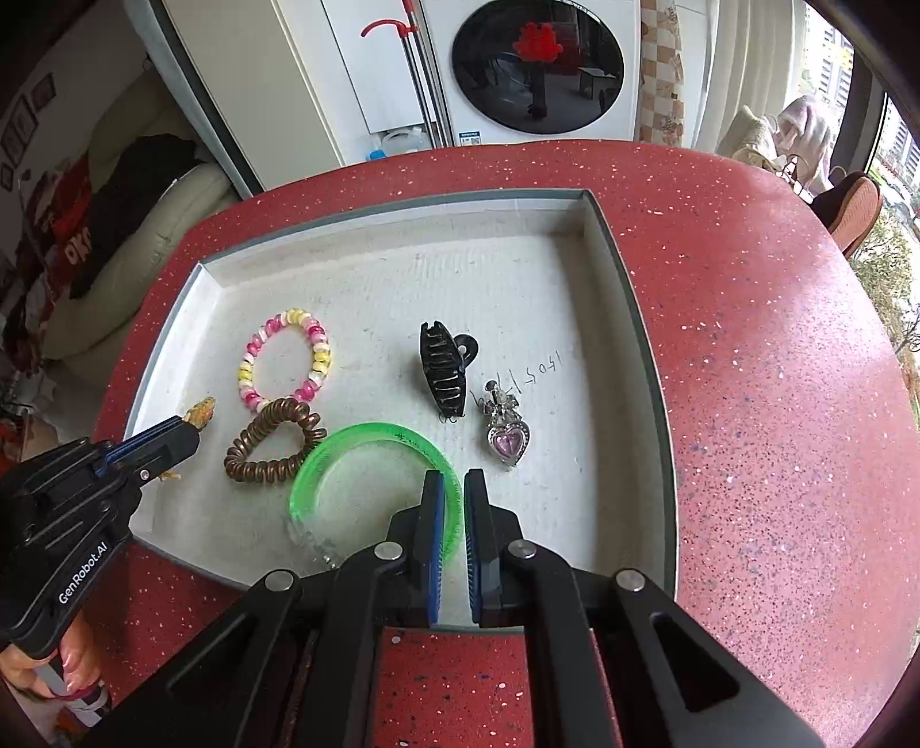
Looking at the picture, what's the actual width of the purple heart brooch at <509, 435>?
The width across the purple heart brooch at <509, 435> works out to 1.4 cm.
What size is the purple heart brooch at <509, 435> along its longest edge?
The longest visible dimension of the purple heart brooch at <509, 435> is 3.4 cm.
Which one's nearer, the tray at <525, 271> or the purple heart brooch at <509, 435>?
In the comparison between the tray at <525, 271> and the purple heart brooch at <509, 435>, the closer to the camera is the purple heart brooch.
